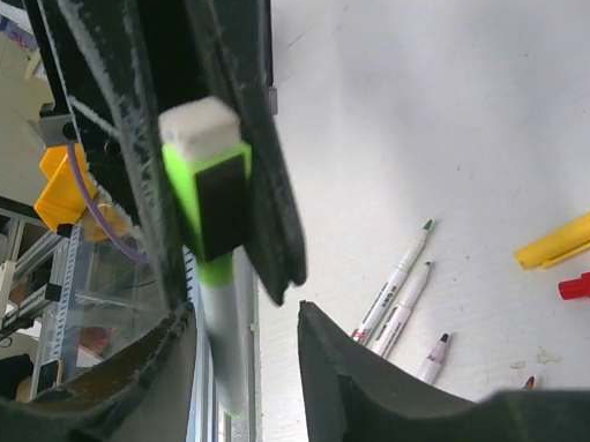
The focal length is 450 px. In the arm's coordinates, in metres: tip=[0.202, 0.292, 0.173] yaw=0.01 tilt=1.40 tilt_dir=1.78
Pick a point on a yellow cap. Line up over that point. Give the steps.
Yellow cap: pixel (585, 231)
Going straight down, the gripper lands at: (460, 370)
Gap right in the picture ≈ 0.076 m
Gap up in the picture ≈ 0.053 m
Picture right, in the arm's axes = (cos(yaw), sin(yaw)) = (cos(0.01), sin(0.01)) = (1.000, 0.010)
Picture up, in the arm's axes = (-sin(yaw), cos(yaw)) = (-0.010, 1.000)
Move = gap right * picture right + gap up * picture up = 0.076 * (1.000, 0.010) + 0.053 * (-0.010, 1.000) = (0.075, 0.054) m
Goal = tip + move = (0.202, 0.292) + (0.075, 0.054) = (0.277, 0.346) m
Length of the move = sqrt(0.075^2 + 0.054^2) = 0.092 m
Lined up before the move (within 0.02 m)? 0.092 >= 0.02, so no
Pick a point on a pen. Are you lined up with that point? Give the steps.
Pen: pixel (401, 271)
Going straight down, the gripper lands at: (460, 370)
Gap right in the picture ≈ -0.024 m
Gap up in the picture ≈ 0.064 m
Picture right, in the arm's axes = (cos(yaw), sin(yaw)) = (cos(0.01), sin(0.01)) = (1.000, 0.010)
Picture up, in the arm's axes = (-sin(yaw), cos(yaw)) = (-0.010, 1.000)
Move = gap right * picture right + gap up * picture up = -0.024 * (1.000, 0.010) + 0.064 * (-0.010, 1.000) = (-0.025, 0.064) m
Goal = tip + move = (0.202, 0.292) + (-0.025, 0.064) = (0.177, 0.356) m
Length of the move = sqrt((-0.025)^2 + 0.064^2) = 0.069 m
Lined up (within 0.02 m)? 0.069 >= 0.02, so no
